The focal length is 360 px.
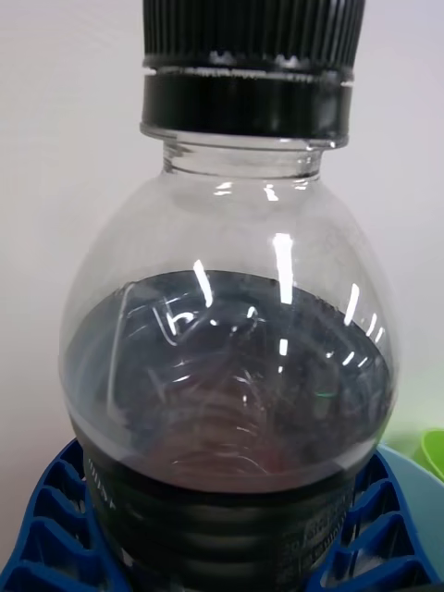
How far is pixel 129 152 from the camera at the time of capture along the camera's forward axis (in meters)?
0.21

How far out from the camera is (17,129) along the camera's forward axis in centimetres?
18.5

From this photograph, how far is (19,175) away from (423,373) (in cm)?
39.2

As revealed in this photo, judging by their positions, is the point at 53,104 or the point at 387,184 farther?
the point at 387,184

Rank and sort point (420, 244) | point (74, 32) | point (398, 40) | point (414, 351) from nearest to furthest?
point (74, 32)
point (398, 40)
point (420, 244)
point (414, 351)

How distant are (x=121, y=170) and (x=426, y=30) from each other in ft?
0.74

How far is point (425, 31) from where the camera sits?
9.51 inches

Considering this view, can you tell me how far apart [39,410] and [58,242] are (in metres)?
0.11

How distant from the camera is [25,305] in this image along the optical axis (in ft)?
0.68

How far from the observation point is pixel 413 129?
0.26 metres

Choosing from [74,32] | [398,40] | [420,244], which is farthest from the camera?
[420,244]

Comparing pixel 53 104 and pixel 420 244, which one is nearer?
pixel 53 104

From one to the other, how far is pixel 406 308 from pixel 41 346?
0.29 meters

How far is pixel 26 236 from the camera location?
0.660 feet

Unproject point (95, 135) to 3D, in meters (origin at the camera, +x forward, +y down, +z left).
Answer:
(0.196, -0.088, 0.068)

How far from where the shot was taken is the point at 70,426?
245 mm

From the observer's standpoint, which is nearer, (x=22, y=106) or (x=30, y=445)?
(x=22, y=106)

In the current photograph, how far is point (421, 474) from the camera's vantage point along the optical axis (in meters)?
0.34

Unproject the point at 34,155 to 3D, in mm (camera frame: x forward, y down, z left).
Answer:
(191, -75, 99)

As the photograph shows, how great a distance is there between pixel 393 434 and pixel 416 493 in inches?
3.16

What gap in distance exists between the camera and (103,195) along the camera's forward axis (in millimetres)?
209

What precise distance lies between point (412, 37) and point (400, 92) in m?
0.03

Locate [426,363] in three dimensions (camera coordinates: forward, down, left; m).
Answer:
(0.371, 0.068, -0.212)
